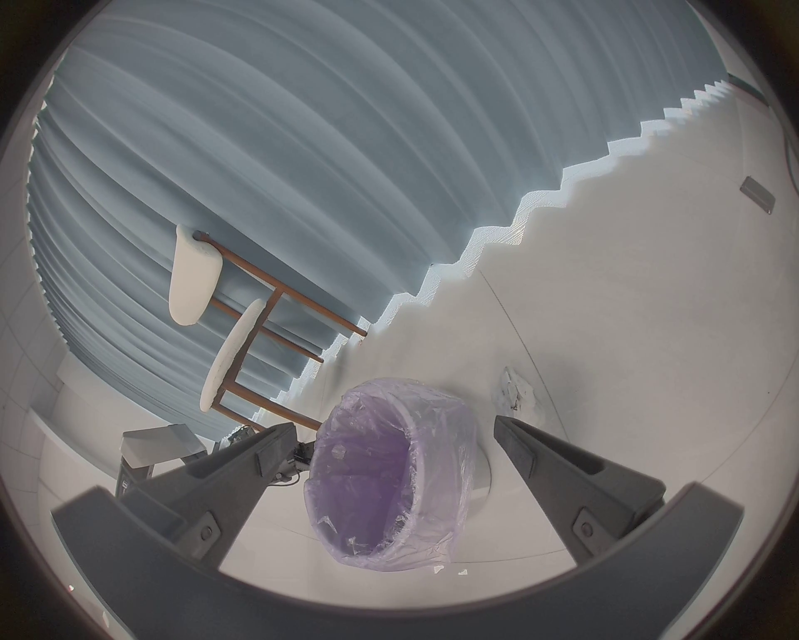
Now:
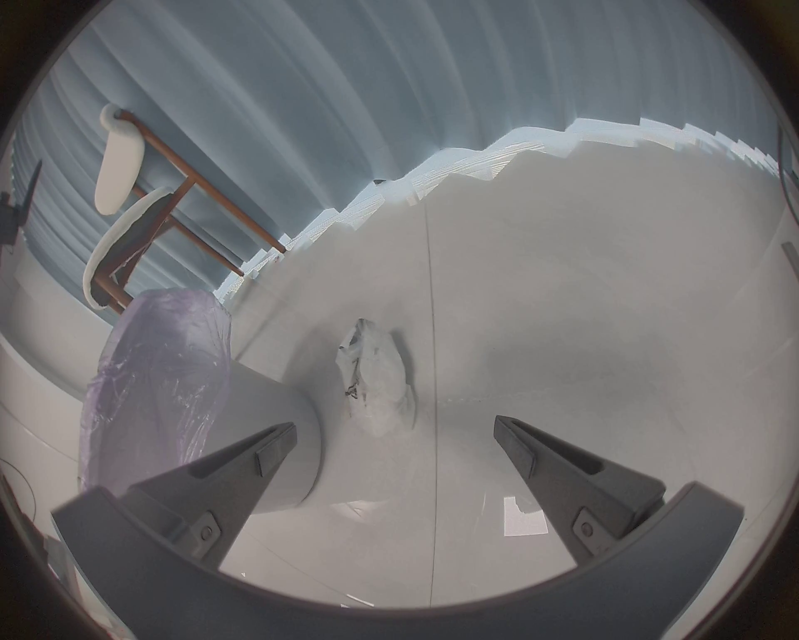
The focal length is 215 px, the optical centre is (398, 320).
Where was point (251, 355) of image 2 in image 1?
hidden
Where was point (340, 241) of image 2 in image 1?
[424, 318]
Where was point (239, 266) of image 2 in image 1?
[319, 355]
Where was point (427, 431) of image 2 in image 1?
[553, 418]
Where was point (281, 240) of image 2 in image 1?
[361, 326]
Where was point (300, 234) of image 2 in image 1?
[380, 318]
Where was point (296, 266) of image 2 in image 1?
[389, 345]
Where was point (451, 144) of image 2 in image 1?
[483, 224]
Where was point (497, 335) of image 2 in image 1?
[571, 352]
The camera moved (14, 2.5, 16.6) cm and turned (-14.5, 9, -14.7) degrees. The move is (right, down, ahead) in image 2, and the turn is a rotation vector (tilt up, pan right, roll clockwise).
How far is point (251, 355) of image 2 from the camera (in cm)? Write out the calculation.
Same point in image 1: hidden, so can't triangulate
Estimated depth ≈ 44.7 cm
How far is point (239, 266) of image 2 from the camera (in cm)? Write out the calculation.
Same point in image 1: (319, 355)
Lens distortion: too large to triangulate
Estimated depth ≈ 79.8 cm
